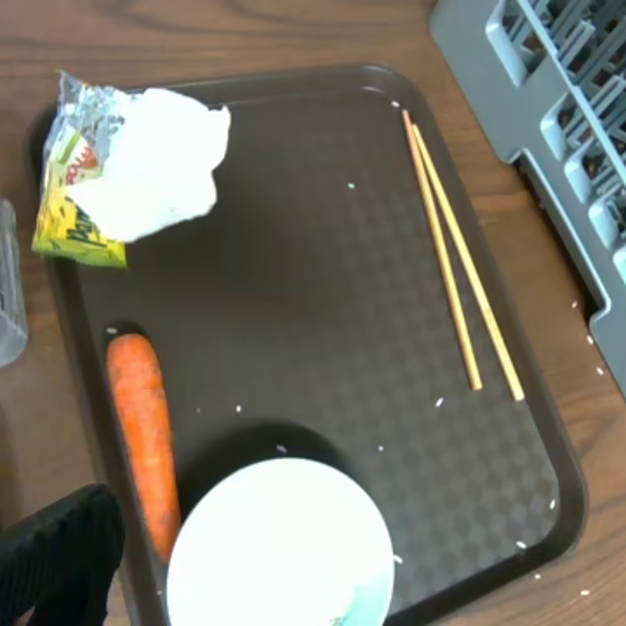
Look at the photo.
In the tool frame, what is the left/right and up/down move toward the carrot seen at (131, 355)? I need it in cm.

15.3 to the left; 9.6 down

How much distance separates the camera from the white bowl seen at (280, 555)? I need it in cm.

33.2

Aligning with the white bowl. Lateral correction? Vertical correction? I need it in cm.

6.5 to the left; 20.2 down

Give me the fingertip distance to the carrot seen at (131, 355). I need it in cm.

28.1

